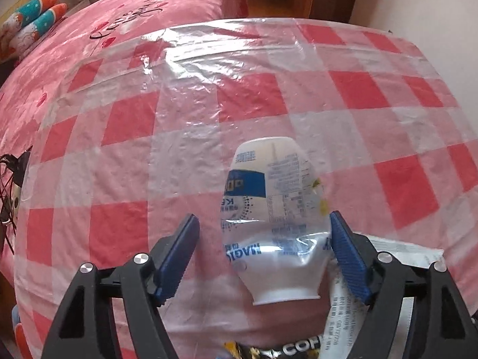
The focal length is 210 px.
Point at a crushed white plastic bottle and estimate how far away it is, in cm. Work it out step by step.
Pixel: (272, 211)
Opposite edges: (221, 226), (329, 214)
Apparent span = sqrt((329 - 221)^2 + (226 - 214)^2) = 109 px
True span ≈ 5.8 cm
Depth = focal length * true span / apparent span = 210 * 5.8 / 109 = 11.2 cm
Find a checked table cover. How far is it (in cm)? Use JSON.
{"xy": [361, 88], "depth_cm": 18.9}
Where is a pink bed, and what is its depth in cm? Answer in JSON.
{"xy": [146, 7], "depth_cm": 52.7}
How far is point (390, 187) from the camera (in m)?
0.139
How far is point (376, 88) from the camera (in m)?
0.192
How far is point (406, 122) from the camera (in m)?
0.172
